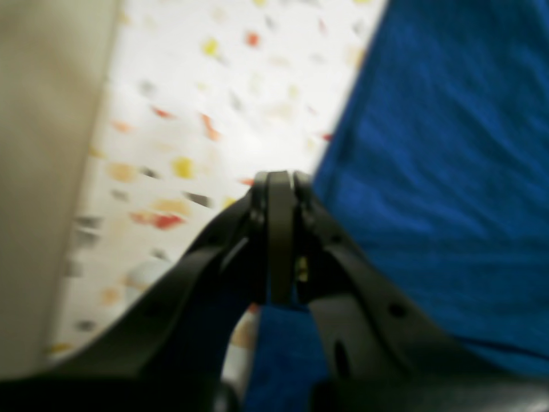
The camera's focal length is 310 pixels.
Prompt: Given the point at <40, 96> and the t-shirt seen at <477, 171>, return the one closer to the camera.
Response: The t-shirt seen at <477, 171>.

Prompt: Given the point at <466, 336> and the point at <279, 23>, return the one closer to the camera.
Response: The point at <466, 336>.

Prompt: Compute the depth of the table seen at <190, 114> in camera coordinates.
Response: ~183 mm.

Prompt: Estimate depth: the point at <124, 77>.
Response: ~184 mm.

